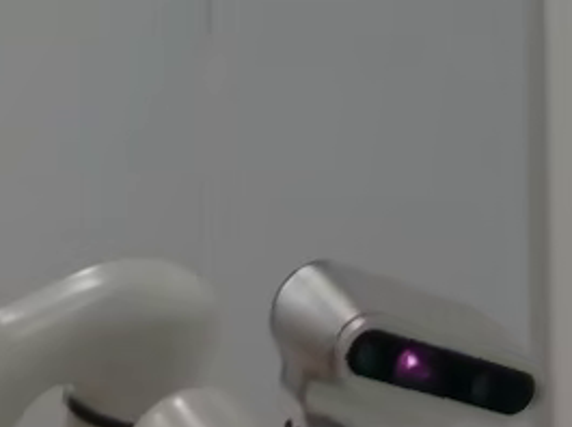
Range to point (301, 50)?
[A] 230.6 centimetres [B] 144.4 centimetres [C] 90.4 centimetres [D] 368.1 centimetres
B
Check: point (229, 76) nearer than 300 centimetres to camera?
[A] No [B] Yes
B
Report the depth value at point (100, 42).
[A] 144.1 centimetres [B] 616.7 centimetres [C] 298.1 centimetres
A
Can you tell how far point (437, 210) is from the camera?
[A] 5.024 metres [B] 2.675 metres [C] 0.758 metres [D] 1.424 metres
D
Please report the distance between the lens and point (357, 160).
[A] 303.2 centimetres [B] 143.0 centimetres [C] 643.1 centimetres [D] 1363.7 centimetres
B
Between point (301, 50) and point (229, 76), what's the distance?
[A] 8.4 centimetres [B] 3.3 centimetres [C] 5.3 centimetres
A
